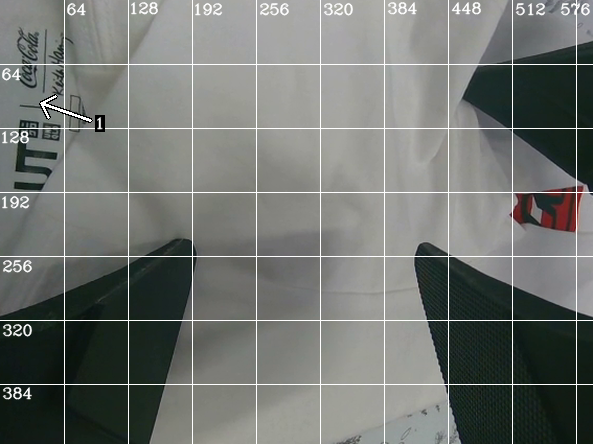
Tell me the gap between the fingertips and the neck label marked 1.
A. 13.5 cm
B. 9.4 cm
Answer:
B
